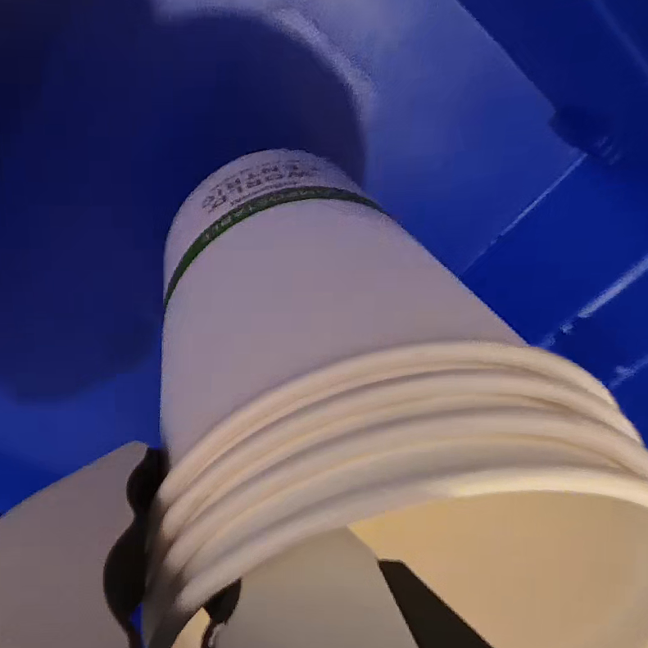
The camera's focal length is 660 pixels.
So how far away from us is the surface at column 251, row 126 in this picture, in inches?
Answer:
about 8.9 in
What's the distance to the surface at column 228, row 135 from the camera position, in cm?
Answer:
about 22.5 cm
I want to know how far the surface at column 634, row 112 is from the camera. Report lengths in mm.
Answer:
about 197 mm
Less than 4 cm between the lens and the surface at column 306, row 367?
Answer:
no
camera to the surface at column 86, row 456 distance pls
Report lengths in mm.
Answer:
about 280 mm
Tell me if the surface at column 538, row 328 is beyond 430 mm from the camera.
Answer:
no
